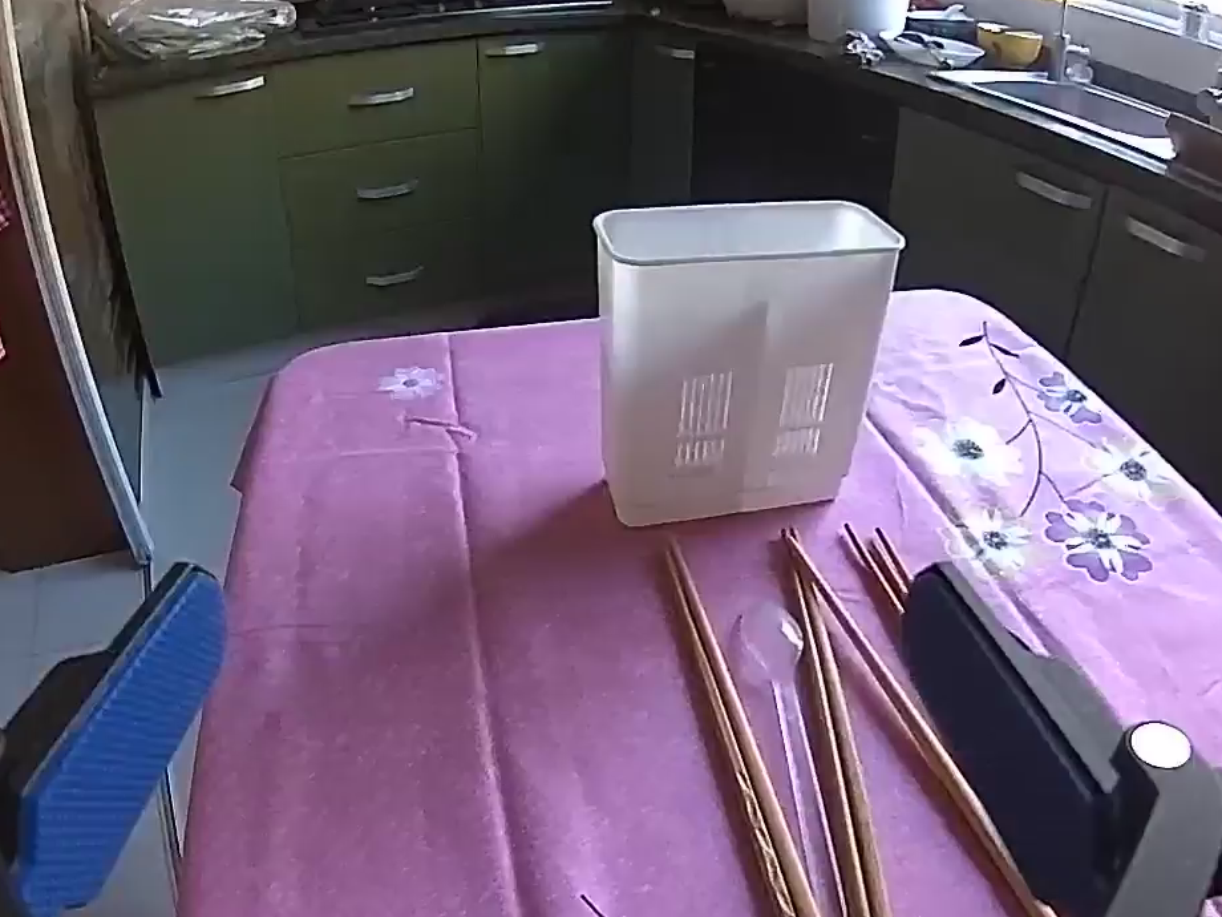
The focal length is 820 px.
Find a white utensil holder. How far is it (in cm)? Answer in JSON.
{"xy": [744, 360], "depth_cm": 38.0}
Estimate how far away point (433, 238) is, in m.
1.955
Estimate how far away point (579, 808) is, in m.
0.285
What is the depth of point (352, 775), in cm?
29.6
